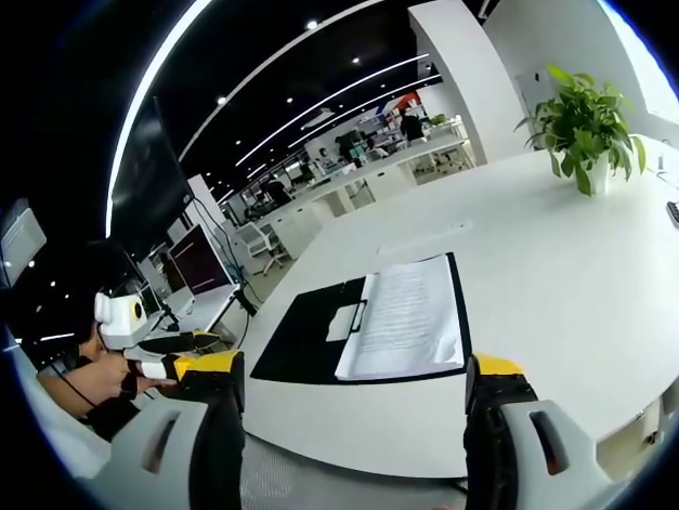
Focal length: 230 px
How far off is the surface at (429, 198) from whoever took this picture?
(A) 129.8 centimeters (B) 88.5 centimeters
B

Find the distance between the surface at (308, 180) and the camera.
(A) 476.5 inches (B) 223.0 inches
B

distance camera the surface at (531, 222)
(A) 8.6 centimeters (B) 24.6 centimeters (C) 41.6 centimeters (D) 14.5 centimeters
C

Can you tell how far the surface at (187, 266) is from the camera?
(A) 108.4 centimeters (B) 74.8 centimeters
B

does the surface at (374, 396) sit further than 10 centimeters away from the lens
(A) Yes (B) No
A

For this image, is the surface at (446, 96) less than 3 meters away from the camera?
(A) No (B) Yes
A

